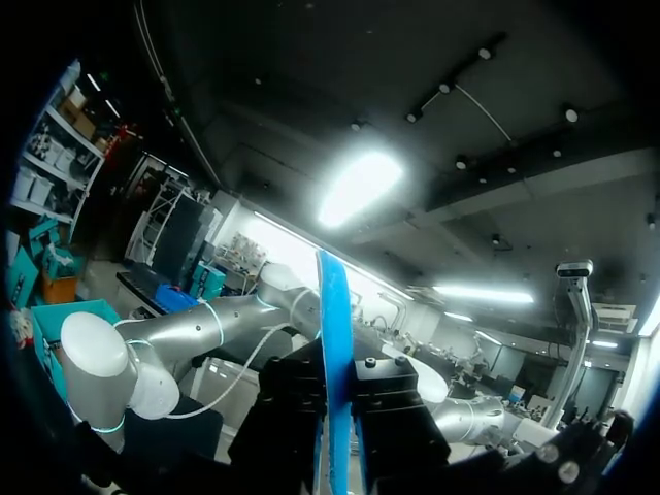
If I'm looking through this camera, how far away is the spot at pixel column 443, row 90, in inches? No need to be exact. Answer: About 41 inches from the camera.
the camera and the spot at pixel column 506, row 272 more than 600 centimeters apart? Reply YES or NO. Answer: NO
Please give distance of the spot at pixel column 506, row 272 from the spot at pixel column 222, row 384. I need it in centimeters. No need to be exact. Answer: 390 centimeters
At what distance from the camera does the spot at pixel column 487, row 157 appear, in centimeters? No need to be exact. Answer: 134 centimeters.
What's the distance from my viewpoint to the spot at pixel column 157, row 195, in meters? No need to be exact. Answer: Roughly 2.73 meters.
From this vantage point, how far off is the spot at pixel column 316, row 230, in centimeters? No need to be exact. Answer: Around 467 centimeters.
